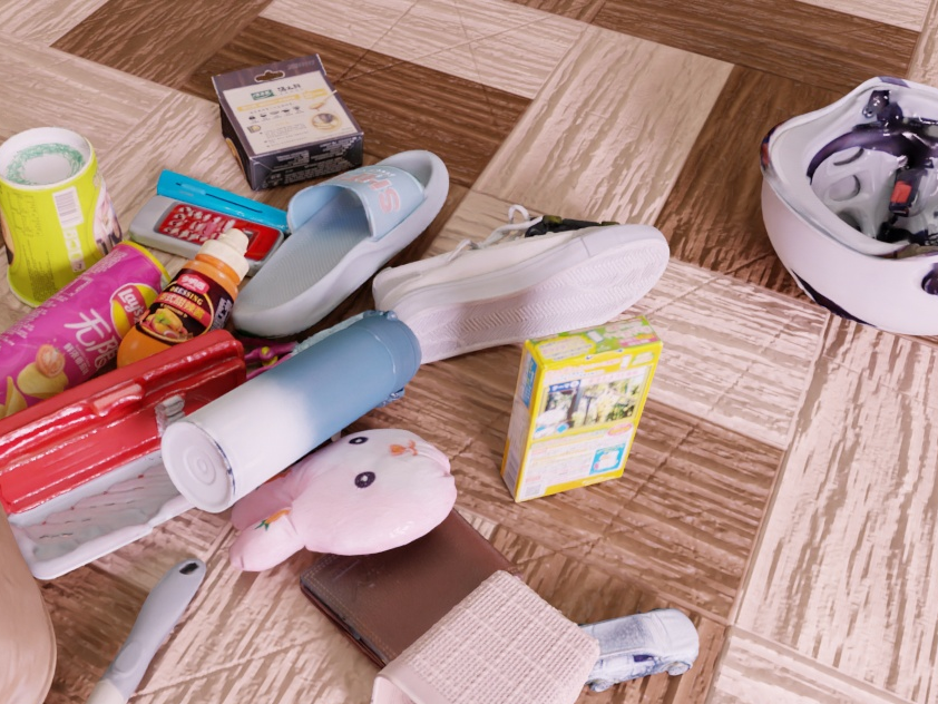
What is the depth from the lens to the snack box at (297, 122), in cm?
98.7
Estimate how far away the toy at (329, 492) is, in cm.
69.1
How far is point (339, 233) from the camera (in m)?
0.818
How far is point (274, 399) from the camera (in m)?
0.672
